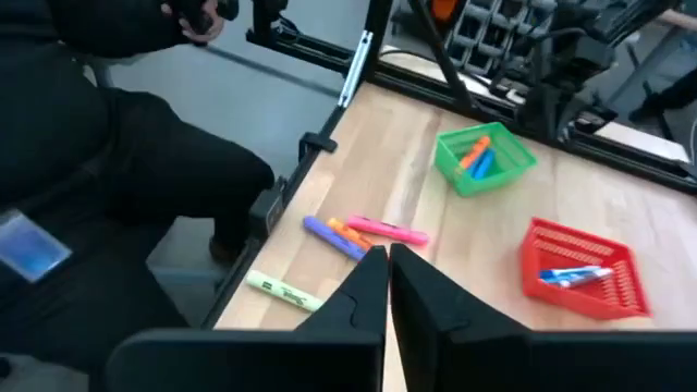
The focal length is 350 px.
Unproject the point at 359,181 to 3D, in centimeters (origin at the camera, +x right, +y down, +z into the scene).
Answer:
(1.6, -2.5, 58.1)

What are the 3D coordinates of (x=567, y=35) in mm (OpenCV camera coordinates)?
(310, -230, 499)

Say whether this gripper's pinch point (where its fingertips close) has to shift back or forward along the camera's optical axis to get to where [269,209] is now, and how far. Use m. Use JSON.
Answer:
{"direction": "forward", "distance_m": 0.344}

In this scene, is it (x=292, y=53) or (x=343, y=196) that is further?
(x=292, y=53)

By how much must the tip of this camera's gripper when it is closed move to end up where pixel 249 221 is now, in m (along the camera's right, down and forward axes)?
(-0.139, 0.014, 0.347)

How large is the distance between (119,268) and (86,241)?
6.8 cm

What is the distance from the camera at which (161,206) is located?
29.08 inches

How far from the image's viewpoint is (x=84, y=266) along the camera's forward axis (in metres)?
0.534

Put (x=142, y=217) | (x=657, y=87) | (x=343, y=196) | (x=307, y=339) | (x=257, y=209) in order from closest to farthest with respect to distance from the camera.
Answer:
(x=307, y=339)
(x=257, y=209)
(x=343, y=196)
(x=142, y=217)
(x=657, y=87)

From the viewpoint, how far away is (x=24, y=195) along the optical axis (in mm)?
516

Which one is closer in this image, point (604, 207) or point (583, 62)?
point (583, 62)

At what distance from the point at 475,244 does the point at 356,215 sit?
0.187 metres

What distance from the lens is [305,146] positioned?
615mm

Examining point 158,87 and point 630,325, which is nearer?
point 630,325

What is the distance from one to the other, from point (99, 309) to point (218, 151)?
37.5 centimetres

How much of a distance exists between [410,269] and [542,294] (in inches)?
19.03

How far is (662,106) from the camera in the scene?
6.968ft

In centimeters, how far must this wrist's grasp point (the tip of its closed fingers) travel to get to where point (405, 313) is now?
2.8

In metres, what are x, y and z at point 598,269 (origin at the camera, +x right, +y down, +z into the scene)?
(0.364, 0.107, 0.514)

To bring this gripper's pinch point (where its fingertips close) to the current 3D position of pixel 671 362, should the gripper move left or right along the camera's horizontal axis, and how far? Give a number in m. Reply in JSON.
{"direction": "right", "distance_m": 0.020}

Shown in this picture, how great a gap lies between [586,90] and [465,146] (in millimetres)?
199

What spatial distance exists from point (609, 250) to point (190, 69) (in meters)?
2.038

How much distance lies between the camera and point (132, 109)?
0.765 metres

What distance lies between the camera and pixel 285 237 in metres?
0.491

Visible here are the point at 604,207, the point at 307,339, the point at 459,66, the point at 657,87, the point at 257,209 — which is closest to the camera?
the point at 307,339

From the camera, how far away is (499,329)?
0.058 m

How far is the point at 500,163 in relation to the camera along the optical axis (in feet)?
2.149
